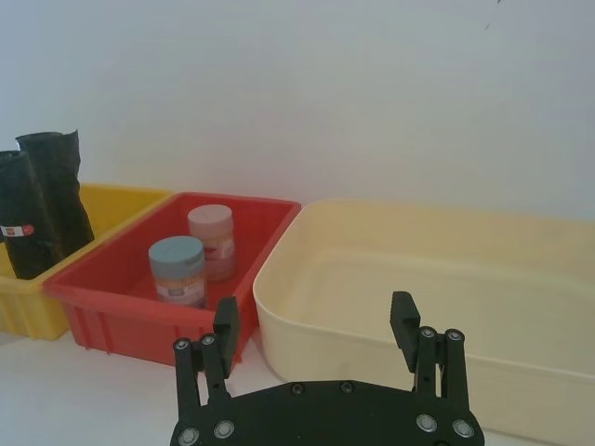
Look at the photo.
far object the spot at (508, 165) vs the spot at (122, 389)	The spot at (508, 165)
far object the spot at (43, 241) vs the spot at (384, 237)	The spot at (384, 237)
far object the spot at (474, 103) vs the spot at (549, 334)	The spot at (474, 103)
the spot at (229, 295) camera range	41.3 cm
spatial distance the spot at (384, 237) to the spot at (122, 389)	33.7 cm
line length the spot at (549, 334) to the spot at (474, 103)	26.7 cm
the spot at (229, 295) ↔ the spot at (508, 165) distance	37.3 cm
